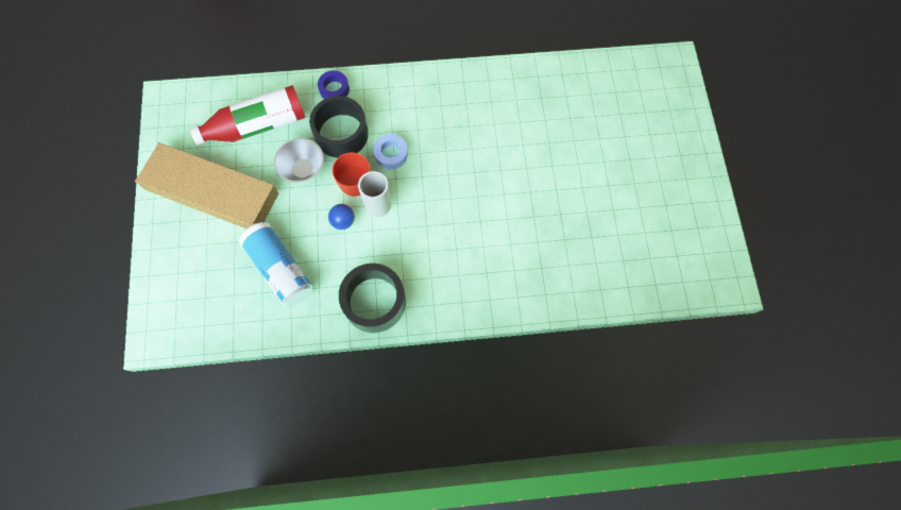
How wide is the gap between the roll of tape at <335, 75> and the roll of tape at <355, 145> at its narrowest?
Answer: 2cm
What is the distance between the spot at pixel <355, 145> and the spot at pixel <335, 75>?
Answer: 15cm
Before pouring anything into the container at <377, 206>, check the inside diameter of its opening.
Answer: 4cm
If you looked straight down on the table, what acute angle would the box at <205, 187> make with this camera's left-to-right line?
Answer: 21°
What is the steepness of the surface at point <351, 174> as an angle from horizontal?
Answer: 1°
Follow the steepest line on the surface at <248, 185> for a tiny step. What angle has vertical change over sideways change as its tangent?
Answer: 0°
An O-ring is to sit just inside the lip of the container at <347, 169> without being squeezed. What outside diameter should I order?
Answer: 6cm
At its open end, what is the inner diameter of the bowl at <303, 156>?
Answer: 7cm
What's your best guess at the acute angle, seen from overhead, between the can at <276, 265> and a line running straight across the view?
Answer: 53°
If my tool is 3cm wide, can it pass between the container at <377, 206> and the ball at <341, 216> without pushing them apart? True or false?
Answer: false
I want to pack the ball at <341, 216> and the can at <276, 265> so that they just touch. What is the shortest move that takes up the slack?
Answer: 8cm
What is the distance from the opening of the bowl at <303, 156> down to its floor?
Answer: 3cm
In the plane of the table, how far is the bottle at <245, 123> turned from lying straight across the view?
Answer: 22°
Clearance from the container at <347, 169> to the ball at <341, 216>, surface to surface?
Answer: 2cm
